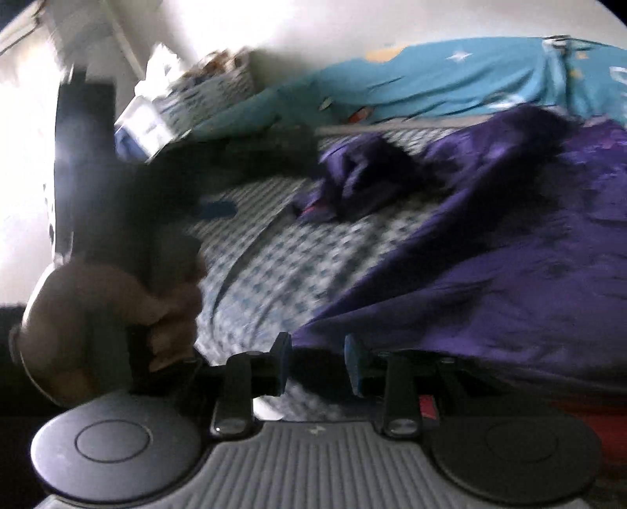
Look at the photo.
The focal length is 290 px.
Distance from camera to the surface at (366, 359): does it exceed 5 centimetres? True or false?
true
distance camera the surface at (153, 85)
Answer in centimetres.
61.5 centimetres
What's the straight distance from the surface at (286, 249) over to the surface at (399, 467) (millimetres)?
329 millimetres
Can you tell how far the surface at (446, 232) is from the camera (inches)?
9.6 inches
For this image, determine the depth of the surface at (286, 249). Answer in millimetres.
363 millimetres
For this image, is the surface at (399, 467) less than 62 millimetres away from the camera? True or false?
true
